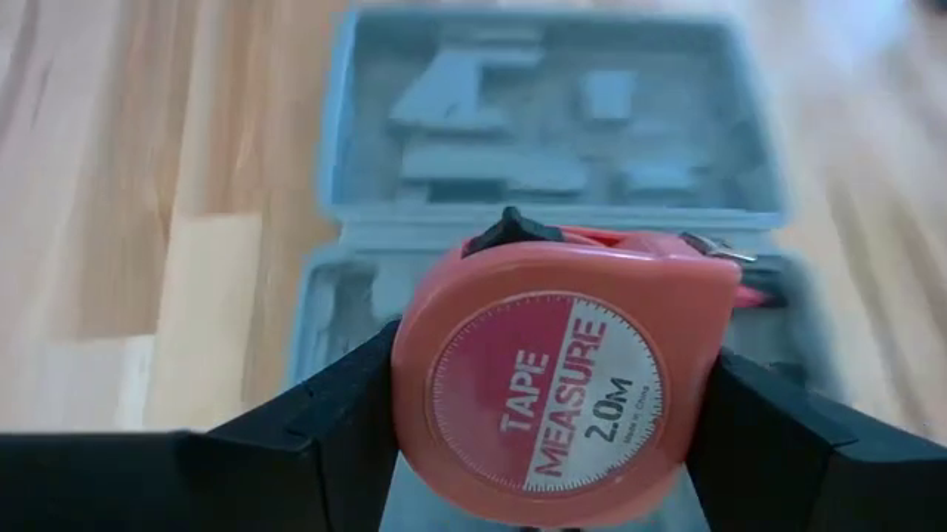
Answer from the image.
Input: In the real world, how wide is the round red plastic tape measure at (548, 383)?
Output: 0.041 meters
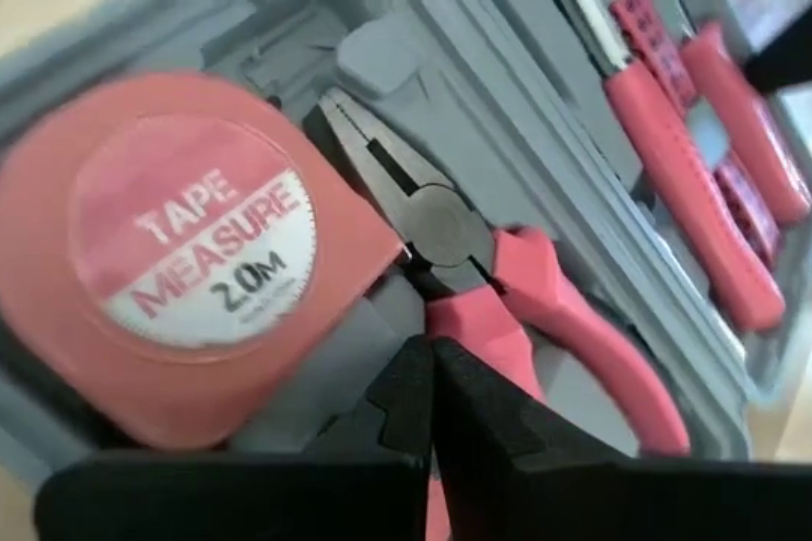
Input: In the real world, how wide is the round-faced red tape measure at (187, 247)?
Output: 0.060 meters
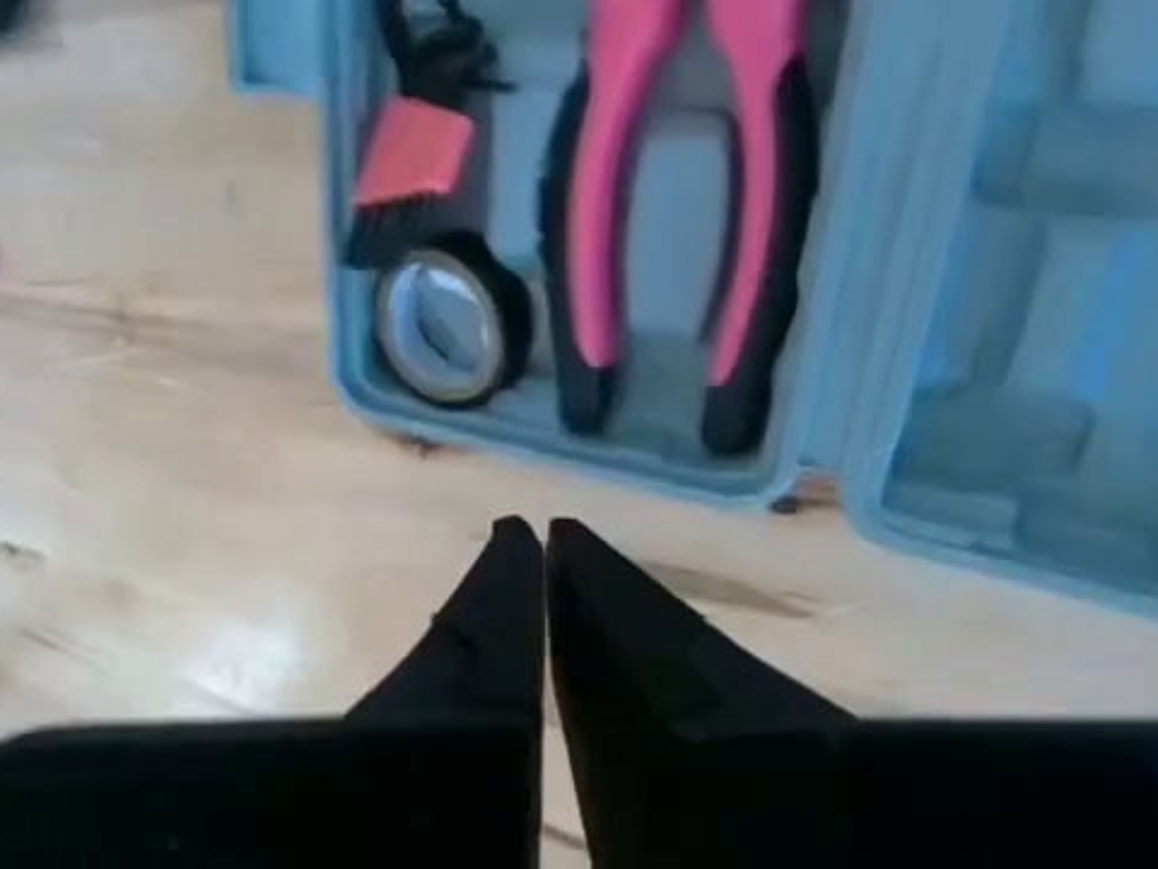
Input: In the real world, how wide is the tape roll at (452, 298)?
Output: 0.042 meters
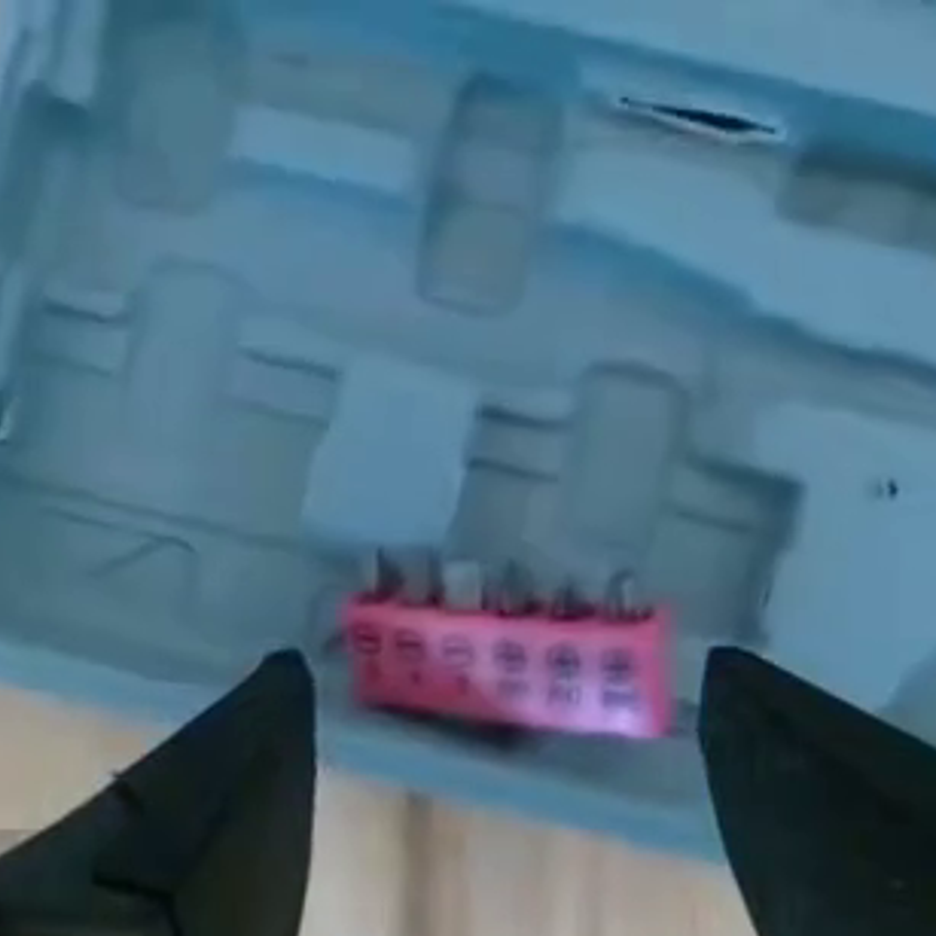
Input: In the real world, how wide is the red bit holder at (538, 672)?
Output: 0.016 meters
